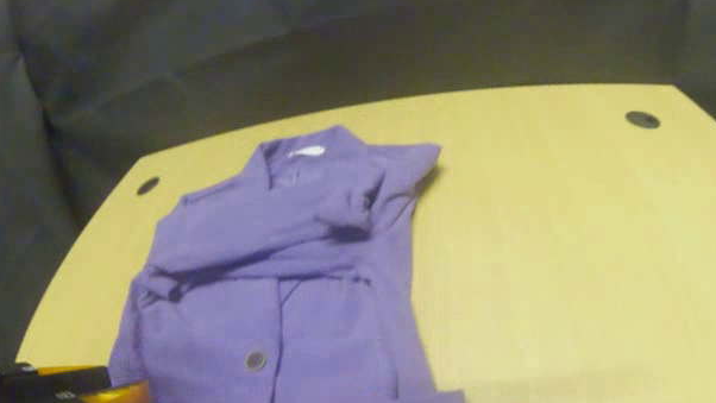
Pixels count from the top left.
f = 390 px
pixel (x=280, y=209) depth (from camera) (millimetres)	404
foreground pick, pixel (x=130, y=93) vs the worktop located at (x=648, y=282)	worktop located at (x=648, y=282)
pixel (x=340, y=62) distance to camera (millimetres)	627
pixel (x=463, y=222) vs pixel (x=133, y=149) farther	pixel (x=133, y=149)
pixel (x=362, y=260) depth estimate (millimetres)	329
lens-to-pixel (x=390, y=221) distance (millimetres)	363
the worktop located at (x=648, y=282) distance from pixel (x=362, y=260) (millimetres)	250
